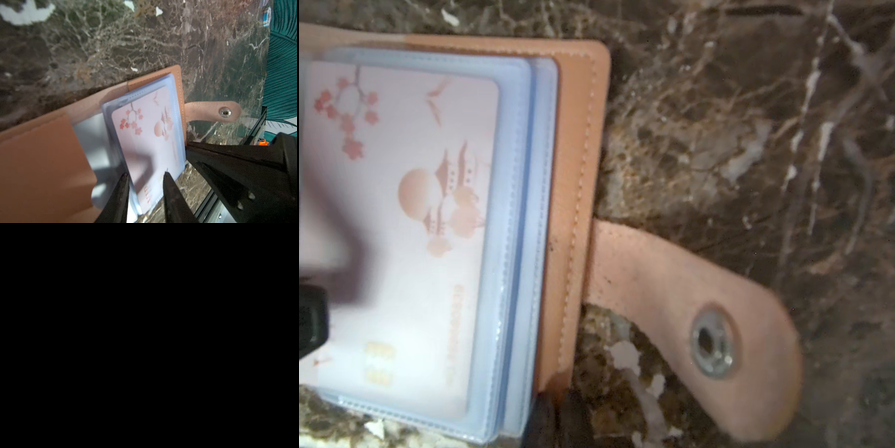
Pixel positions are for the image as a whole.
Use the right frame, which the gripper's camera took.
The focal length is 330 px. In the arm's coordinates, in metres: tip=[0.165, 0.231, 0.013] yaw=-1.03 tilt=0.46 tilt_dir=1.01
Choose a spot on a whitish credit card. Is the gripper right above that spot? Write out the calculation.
Whitish credit card: at (401, 218)
Spot straight below the gripper: (553, 401)
Offset right in the picture: about -0.037 m
Offset up in the picture: about 0.050 m
Picture right, in the arm's axes = (cos(yaw), sin(yaw)) = (cos(-1.03), sin(-1.03)) = (0.515, -0.857)
Picture up, in the arm's axes = (-sin(yaw), cos(yaw)) = (0.857, 0.515)
Move = offset right * picture right + offset up * picture up = -0.037 * (0.515, -0.857) + 0.050 * (0.857, 0.515) = (0.024, 0.057) m
Target = tip + move = (0.165, 0.231) + (0.024, 0.057) = (0.189, 0.288) m
Distance to move = sqrt(0.024^2 + 0.057^2) = 0.062 m
Lined up (within 0.02 m)? 0.062 >= 0.02, so no
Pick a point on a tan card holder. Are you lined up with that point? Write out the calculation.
Tan card holder: at (577, 124)
Spot straight below the gripper: (553, 401)
Offset right in the picture: about 0.009 m
Offset up in the picture: about 0.073 m
Picture right, in the arm's axes = (cos(yaw), sin(yaw)) = (cos(-1.03), sin(-1.03)) = (0.515, -0.857)
Picture up, in the arm's axes = (-sin(yaw), cos(yaw)) = (0.857, 0.515)
Move = offset right * picture right + offset up * picture up = 0.009 * (0.515, -0.857) + 0.073 * (0.857, 0.515) = (0.067, 0.030) m
Target = tip + move = (0.165, 0.231) + (0.067, 0.030) = (0.232, 0.261) m
Distance to move = sqrt(0.067^2 + 0.030^2) = 0.073 m
Lined up (within 0.02 m)? 0.073 >= 0.02, so no
